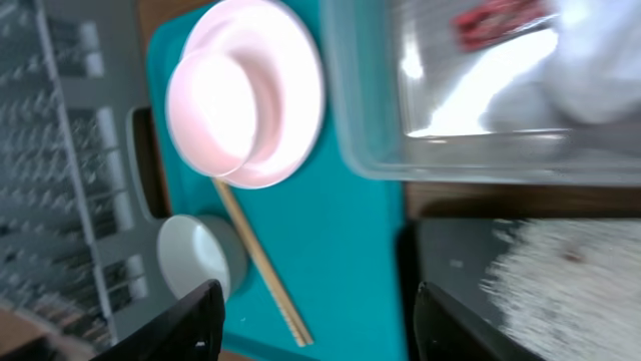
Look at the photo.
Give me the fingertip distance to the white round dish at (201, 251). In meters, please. 0.369 m.
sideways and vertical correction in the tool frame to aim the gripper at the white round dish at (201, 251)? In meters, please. Left by 0.154 m, down by 0.191 m.
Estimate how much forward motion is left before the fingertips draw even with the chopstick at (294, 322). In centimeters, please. 19.8 cm.
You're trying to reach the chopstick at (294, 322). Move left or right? Left.
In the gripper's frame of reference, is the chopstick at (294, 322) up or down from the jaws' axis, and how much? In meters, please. Down by 0.232 m.
